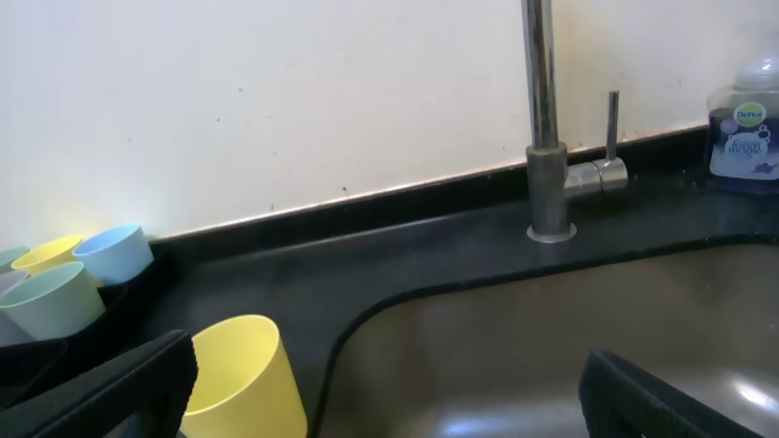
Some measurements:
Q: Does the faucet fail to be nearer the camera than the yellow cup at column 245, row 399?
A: yes
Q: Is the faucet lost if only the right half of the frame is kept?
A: no
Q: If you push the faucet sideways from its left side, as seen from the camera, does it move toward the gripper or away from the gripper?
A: away from the gripper
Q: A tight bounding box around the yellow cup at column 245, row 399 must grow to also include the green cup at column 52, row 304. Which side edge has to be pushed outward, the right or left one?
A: left
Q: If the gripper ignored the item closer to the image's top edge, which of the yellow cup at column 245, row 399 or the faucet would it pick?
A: the yellow cup
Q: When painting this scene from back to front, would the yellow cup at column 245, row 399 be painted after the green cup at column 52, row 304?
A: yes
